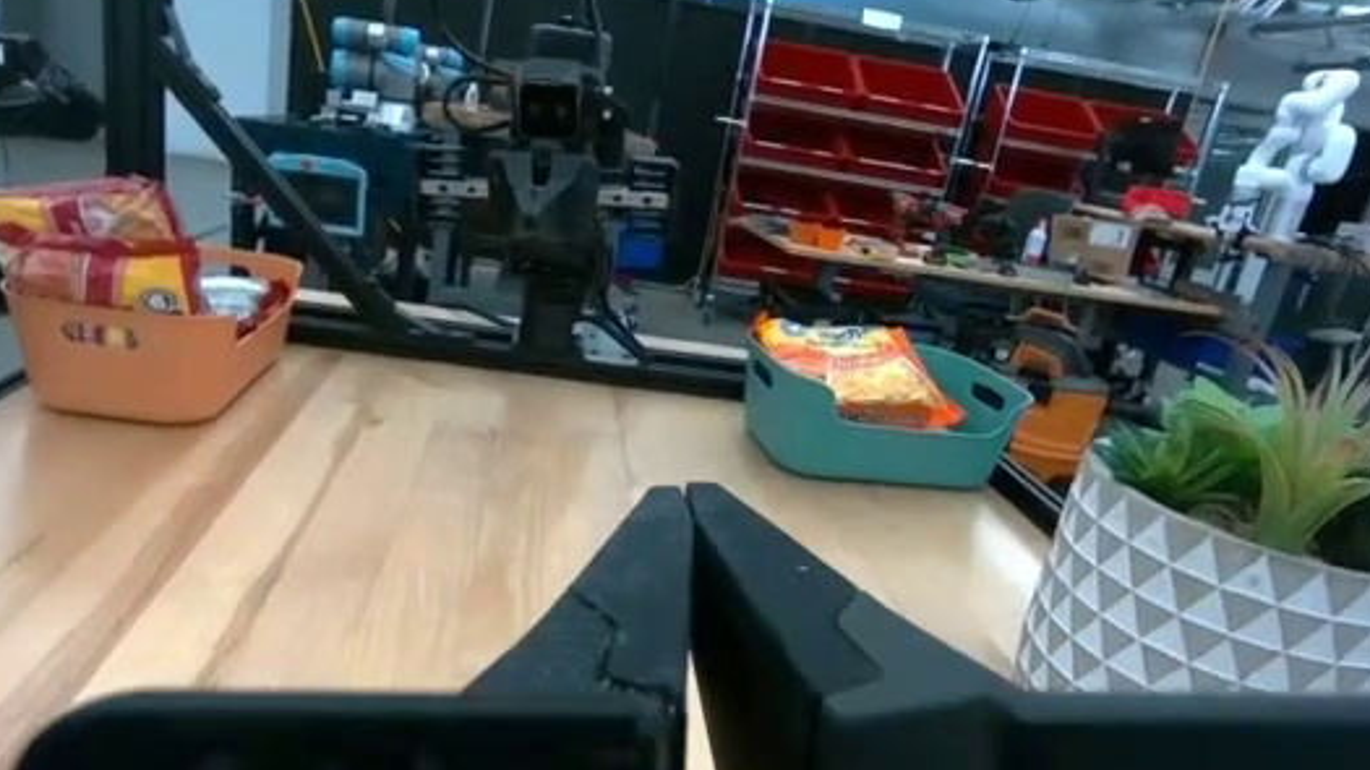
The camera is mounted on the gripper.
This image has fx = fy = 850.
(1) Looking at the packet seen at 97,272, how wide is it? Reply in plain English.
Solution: To grasp the packet seen at 97,272, the gripper must open about 0.039 metres.
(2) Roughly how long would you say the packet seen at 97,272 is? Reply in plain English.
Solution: The longest measurement of the packet seen at 97,272 is around 0.104 metres.
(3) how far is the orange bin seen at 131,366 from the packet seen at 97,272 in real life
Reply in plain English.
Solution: Measured point to point, the packet seen at 97,272 and the orange bin seen at 131,366 are 0.064 metres apart.
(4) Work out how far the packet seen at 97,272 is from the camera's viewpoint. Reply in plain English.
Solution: From the lens, the packet seen at 97,272 is about 0.483 metres away.
